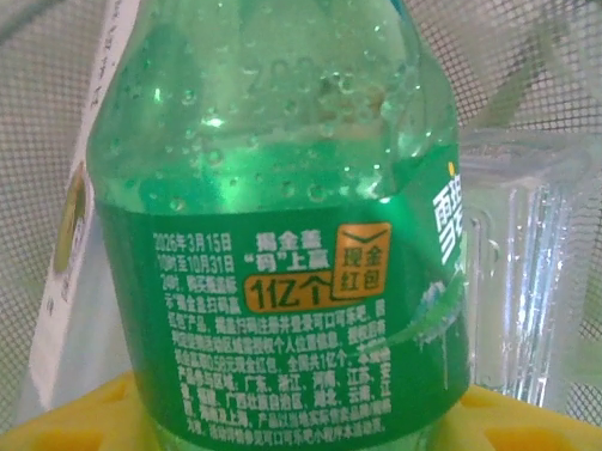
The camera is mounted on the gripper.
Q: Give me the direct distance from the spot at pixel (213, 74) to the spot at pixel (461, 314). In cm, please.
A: 5.2 cm
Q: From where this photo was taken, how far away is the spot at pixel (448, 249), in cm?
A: 6.9 cm
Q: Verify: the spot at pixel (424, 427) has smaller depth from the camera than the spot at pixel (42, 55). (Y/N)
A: Y
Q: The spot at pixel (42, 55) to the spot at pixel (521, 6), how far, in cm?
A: 16.9 cm
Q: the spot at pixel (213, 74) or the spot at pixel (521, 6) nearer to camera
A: the spot at pixel (213, 74)
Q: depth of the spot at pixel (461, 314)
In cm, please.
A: 7.4 cm
